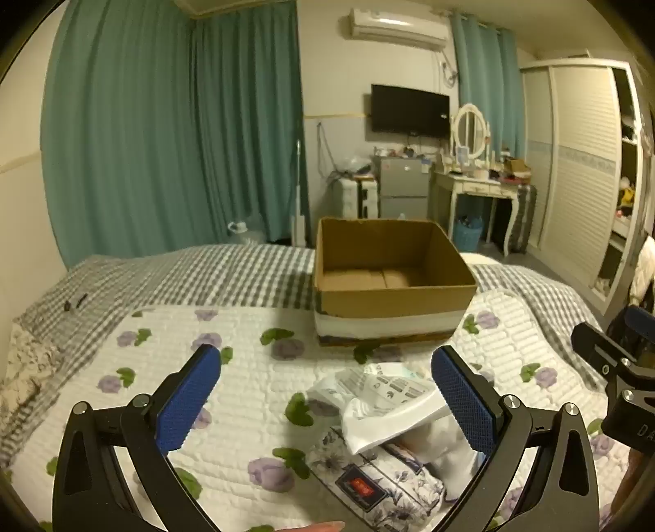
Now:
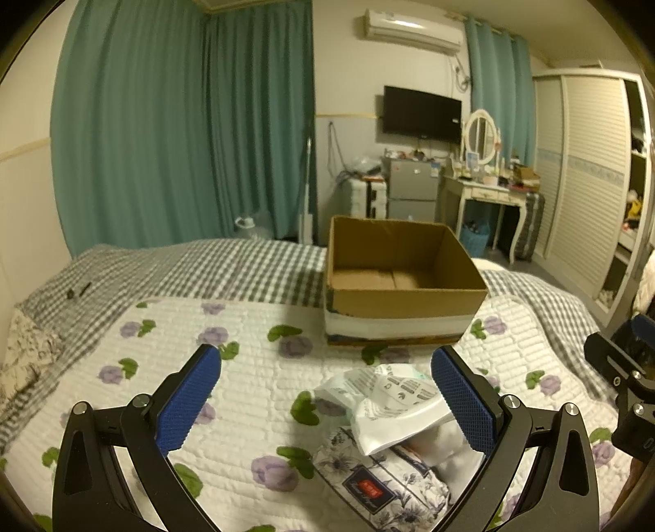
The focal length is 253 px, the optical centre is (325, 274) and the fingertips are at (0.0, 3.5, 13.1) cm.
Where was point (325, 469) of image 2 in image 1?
[318, 469]
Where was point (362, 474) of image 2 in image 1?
[354, 472]
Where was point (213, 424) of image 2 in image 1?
[210, 428]
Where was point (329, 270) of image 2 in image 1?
[318, 272]
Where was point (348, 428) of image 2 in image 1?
[338, 428]
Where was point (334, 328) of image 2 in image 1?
[324, 329]
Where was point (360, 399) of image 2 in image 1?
[349, 399]
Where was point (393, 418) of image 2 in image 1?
[381, 417]
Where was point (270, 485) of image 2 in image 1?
[267, 486]
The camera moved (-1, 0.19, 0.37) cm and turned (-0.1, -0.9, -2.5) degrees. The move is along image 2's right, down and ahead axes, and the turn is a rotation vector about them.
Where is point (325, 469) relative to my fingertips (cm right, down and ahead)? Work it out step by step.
In image 1: (318, 469)
Lens distortion: too large to triangulate
Estimated depth ≈ 15.6 cm
Right of the camera ≈ 0.0 cm
Down from the camera ≈ 15.4 cm
Offset = (right, down, depth) - fingertips = (0.0, 15.4, 15.6) - (0.0, 3.5, 13.1) = (0.0, 11.9, 2.5) cm
Would closing now pinch that exact spot? no
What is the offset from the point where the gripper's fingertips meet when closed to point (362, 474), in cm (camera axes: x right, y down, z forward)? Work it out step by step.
In image 1: (354, 472)
Lens distortion: too large to triangulate
Estimated depth ≈ 14.2 cm
Right of the camera ≈ 2.7 cm
Down from the camera ≈ 14.7 cm
Offset = (right, down, depth) - fingertips = (2.7, 14.7, 14.2) - (0.0, 3.5, 13.1) = (2.7, 11.2, 1.1) cm
Would closing now pinch that exact spot? no
